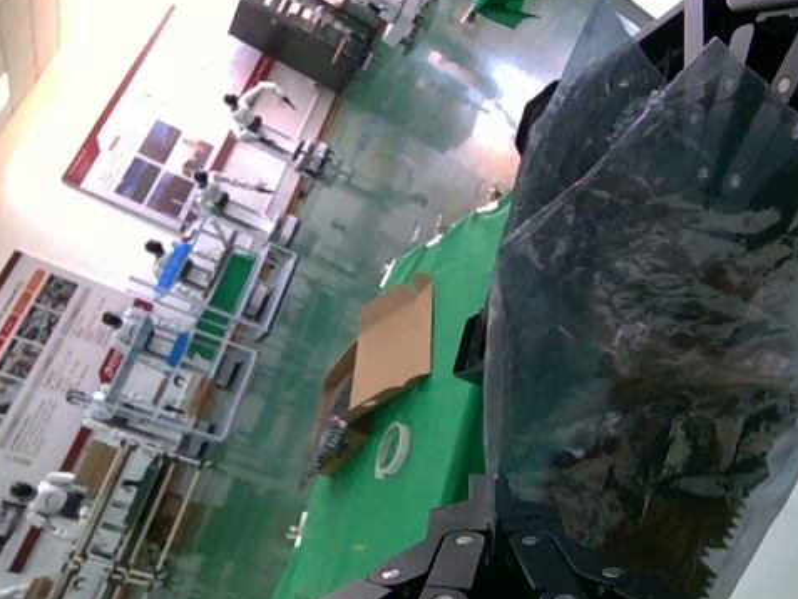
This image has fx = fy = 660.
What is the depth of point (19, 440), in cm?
655.4
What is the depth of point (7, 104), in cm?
681.5
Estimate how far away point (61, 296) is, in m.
6.944
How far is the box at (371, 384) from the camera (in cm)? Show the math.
Physical span ≈ 43.7 cm
Edge pixels: (323, 474), (429, 280)
Span in the image = √((429 - 323)² + (474 - 280)²) = 221 px
Depth = focal length · physical span / span in the image = 660 · 43.7 / 221 = 130.5 cm
